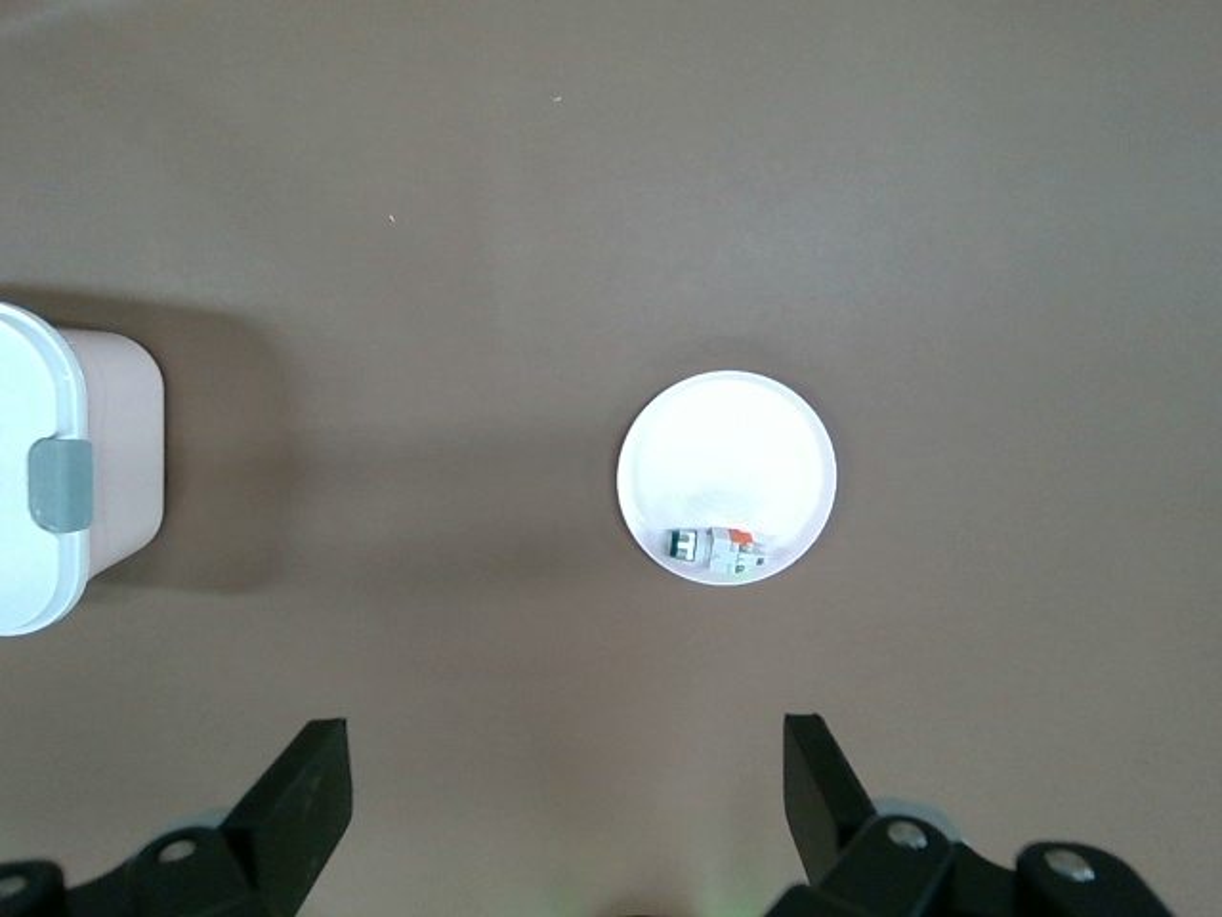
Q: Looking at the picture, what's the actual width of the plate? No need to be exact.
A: 7 inches
